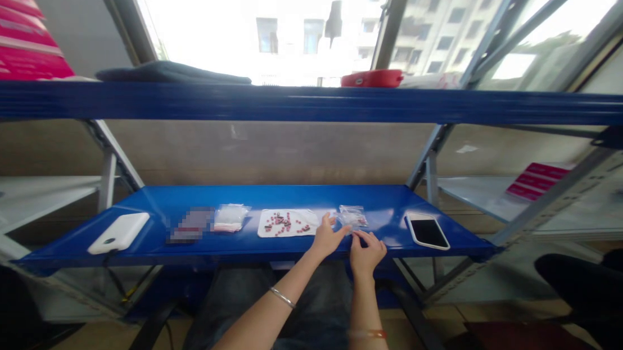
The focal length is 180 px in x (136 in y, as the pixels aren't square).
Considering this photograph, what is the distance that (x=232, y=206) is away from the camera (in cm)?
52.5

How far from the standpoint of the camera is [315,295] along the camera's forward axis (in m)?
0.41

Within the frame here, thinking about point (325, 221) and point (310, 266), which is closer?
point (310, 266)

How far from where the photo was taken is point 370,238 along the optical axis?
42.8 centimetres

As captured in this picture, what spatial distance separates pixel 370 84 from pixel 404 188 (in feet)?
2.37

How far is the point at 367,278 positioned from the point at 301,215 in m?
0.26

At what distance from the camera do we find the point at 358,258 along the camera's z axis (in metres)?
0.38

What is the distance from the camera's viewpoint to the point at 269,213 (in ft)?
1.78

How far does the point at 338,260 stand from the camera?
56.5 centimetres

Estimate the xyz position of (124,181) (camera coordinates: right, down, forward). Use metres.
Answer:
(-0.729, 0.031, 0.637)

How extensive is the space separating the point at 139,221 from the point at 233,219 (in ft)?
0.83

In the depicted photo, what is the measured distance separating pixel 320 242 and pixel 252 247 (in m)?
0.19

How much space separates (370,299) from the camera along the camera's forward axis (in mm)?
320

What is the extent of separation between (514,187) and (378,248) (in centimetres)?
61.1

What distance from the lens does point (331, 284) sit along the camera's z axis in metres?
0.44

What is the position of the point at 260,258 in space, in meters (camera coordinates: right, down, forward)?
(-0.161, 0.351, 0.536)

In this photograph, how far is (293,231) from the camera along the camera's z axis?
47.5 cm

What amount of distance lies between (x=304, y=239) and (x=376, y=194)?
1.590 ft

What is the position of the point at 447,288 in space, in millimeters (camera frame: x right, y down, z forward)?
(459, 514, 628)
